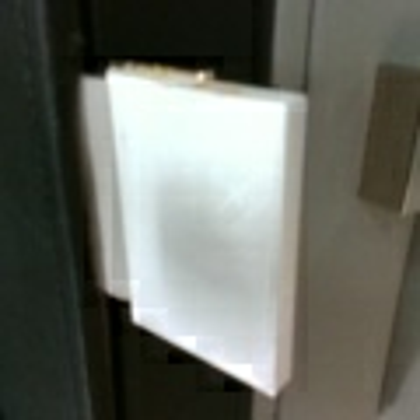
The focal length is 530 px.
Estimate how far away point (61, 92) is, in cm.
8.5
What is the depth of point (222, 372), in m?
0.137
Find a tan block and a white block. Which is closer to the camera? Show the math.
Tan block: pixel (393, 141), depth ≈ 13.1 cm
White block: pixel (204, 229), depth ≈ 7.5 cm
Compare the depths: 7.5 < 13.1
Closer: white block
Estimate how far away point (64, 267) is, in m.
0.101
